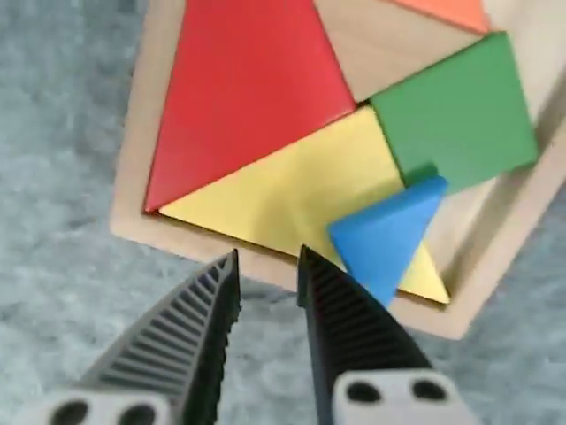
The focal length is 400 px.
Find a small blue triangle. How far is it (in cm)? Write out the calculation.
Pixel: (386, 234)
Edges: (355, 212), (419, 245)
Size in the image = sqrt((419 - 355)^2 + (245 - 212)^2) = 72 px
True size: about 2.0 cm
Depth = focal length * true size / size in the image = 400 * 2.0 / 72 = 11.1 cm
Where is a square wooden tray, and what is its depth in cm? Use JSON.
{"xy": [132, 159], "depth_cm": 11.8}
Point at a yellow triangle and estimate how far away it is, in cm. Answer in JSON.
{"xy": [301, 190], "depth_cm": 12.0}
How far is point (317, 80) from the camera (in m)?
0.109
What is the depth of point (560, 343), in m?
0.143
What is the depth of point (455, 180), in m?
0.117
